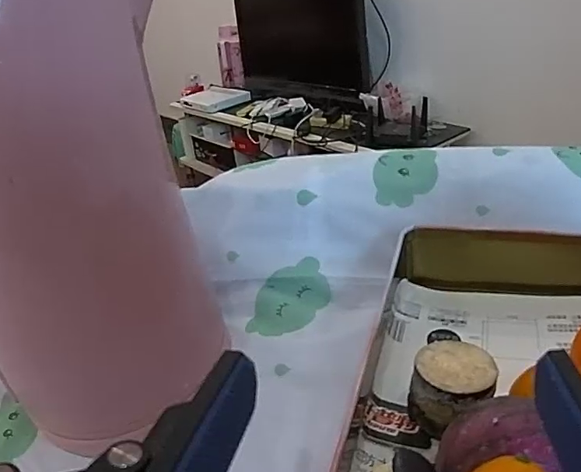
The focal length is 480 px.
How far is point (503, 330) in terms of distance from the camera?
24.5cm

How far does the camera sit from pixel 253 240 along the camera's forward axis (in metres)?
0.319

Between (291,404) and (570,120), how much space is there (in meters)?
1.357

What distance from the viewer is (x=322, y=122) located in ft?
5.400

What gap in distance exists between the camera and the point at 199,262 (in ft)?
0.850

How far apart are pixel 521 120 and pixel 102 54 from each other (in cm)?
145.3

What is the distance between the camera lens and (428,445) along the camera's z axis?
186 mm

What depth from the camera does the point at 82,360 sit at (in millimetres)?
195

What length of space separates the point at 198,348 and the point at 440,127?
1.456 m

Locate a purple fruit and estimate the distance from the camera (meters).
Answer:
[487, 438], 0.141 meters

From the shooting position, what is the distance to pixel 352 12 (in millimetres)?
1533

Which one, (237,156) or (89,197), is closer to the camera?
(89,197)

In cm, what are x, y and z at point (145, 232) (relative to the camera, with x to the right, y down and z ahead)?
(-6.5, -0.1, 20.6)

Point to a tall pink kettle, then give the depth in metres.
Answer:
(49, 202), 0.168 metres

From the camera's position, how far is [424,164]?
319mm

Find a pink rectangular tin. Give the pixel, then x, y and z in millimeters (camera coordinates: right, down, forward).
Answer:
(523, 242), at (133, 4, 250)

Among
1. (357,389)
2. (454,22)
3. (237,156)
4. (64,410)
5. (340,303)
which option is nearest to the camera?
(357,389)

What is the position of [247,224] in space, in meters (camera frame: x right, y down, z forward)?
(-0.029, -0.008, 0.323)

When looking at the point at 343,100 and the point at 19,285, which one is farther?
the point at 343,100

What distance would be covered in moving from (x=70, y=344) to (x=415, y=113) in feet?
4.396
